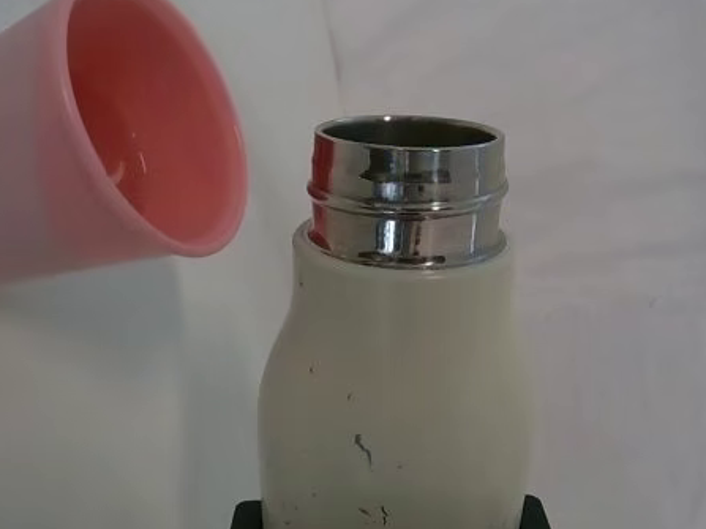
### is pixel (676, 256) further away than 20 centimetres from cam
Yes

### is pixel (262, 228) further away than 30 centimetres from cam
Yes

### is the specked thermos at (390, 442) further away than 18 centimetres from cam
No

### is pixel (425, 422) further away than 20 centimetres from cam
No

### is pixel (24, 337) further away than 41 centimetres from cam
No

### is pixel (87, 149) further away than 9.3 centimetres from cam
Yes

